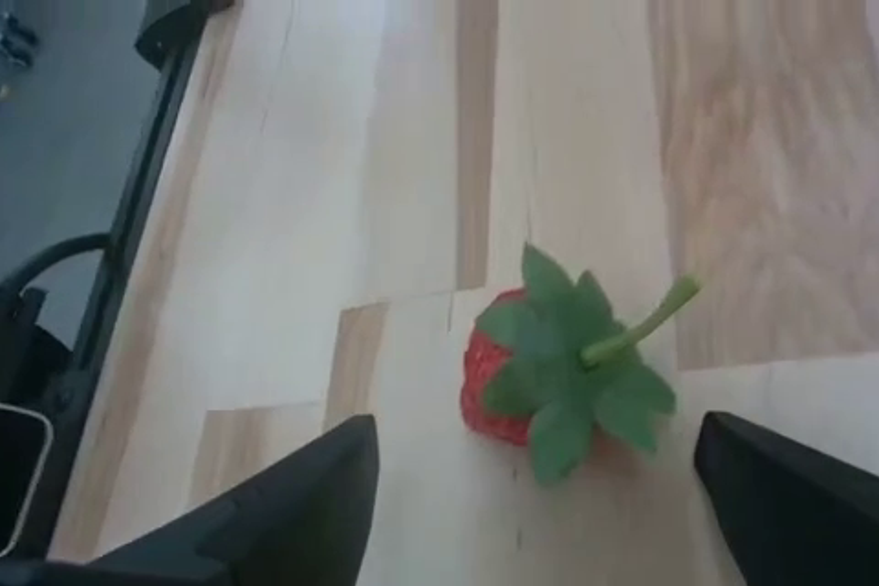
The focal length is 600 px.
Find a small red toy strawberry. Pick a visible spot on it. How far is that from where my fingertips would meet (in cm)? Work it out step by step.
Where the fingertips would meet: at (543, 434), depth ≈ 10.9 cm
Small red toy strawberry: at (563, 385), depth ≈ 11.0 cm
Forward = object depth - fingertip depth = 11.0 - 10.9 = 0.1 cm
Right of the fingertips ≈ 0.4 cm
Down from the fingertips ≈ -0.9 cm
Distance = sqrt(forward^2 + right^2 + down^2) = sqrt(0.1^2 + 0.4^2 + (-0.9)^2) = 1.0 cm
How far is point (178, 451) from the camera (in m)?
0.171
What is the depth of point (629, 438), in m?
0.108
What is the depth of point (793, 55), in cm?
13.5
